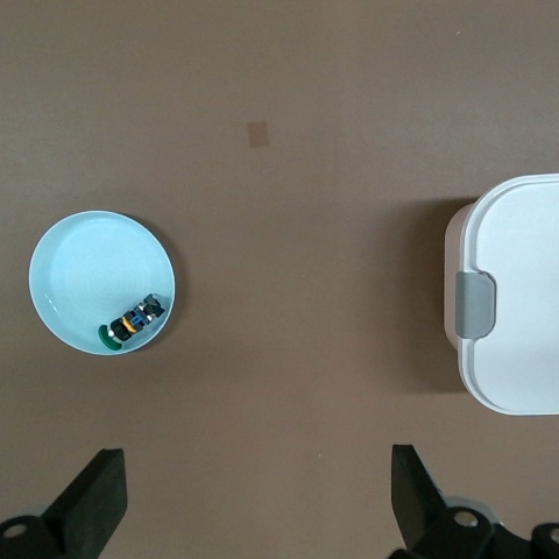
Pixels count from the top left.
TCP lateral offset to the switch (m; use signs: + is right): -0.18
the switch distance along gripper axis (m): 0.39
